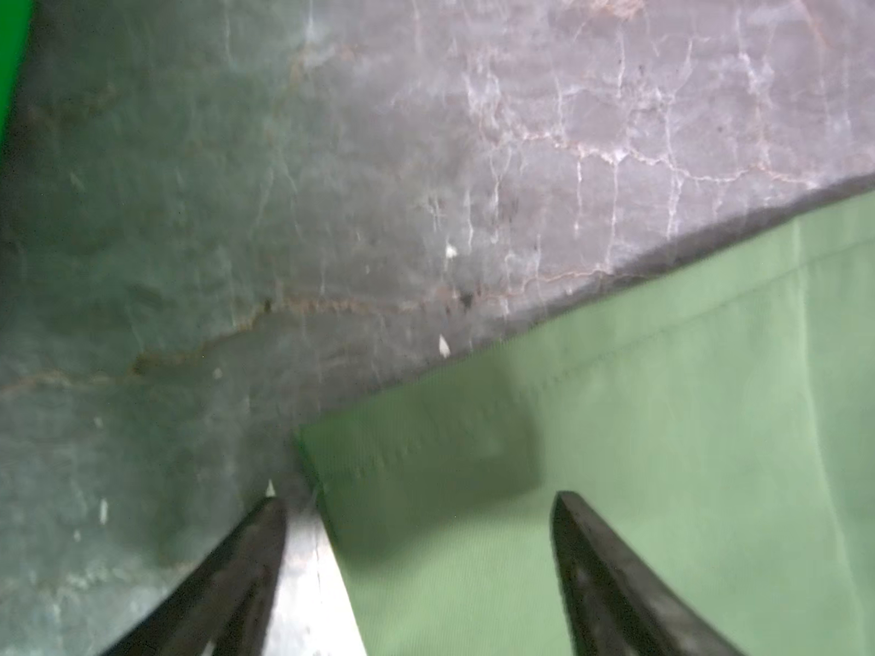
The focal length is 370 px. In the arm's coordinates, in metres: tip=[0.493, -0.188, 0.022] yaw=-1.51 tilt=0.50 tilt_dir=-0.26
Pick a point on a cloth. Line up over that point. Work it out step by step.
Cloth: at (733, 402)
Where the gripper would land: (417, 509)
Gap right in the image ≈ 0.097 m
Gap up in the image ≈ 0.025 m
Image right, in the arm's axes = (cos(yaw), sin(yaw)) = (cos(-1.51), sin(-1.51)) = (0.061, -0.998)
Image up, in the arm's axes = (-sin(yaw), cos(yaw)) = (0.998, 0.061)
Move = gap right * image right + gap up * image up = 0.097 * (0.061, -0.998) + 0.025 * (0.998, 0.061) = (0.031, -0.095) m
Target = tip + move = (0.493, -0.188) + (0.031, -0.095) = (0.524, -0.283) m
Distance to move = sqrt(0.031^2 + (-0.095)^2) = 0.100 m
Lined up to begin with (within 0.02 m)? 0.100 >= 0.02, so no
